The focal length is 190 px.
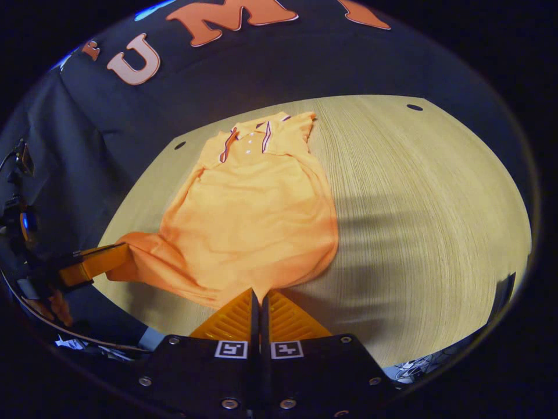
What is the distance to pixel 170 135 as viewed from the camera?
2.145 feet

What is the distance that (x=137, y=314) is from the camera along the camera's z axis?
0.178 meters

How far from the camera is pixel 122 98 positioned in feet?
1.403

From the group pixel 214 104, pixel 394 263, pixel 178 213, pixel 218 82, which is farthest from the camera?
pixel 214 104

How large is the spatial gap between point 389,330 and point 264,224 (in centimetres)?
20.5

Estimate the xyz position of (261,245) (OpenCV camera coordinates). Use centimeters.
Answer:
(-2.0, 4.8, 21.4)

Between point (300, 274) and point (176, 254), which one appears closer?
point (300, 274)

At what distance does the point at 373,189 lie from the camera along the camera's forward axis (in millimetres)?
231

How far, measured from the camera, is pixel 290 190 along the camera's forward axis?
26.4 centimetres

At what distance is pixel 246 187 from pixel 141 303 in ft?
0.906

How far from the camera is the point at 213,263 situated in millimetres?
208

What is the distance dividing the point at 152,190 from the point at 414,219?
565mm

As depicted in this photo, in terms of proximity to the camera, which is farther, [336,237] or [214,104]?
[214,104]

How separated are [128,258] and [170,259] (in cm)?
6.6

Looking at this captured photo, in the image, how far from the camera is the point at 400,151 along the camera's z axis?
0.262 metres

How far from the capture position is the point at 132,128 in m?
0.543

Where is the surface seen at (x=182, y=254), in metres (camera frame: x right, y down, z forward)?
(-0.132, 0.071, 0.227)

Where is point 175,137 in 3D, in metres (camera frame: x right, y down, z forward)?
(-0.442, -0.367, 0.669)

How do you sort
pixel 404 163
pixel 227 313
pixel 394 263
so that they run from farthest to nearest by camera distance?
pixel 404 163 > pixel 394 263 > pixel 227 313

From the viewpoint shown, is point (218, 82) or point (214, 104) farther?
point (214, 104)

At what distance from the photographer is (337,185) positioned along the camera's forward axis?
0.831 ft

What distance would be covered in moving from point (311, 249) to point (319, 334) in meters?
0.117

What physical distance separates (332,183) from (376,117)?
28.4cm
